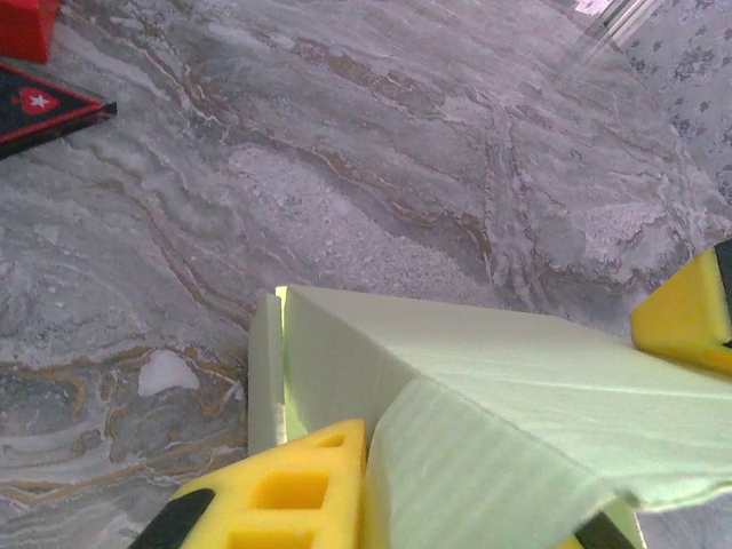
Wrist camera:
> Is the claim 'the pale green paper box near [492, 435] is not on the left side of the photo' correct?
yes
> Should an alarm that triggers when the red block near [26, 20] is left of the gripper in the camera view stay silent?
no
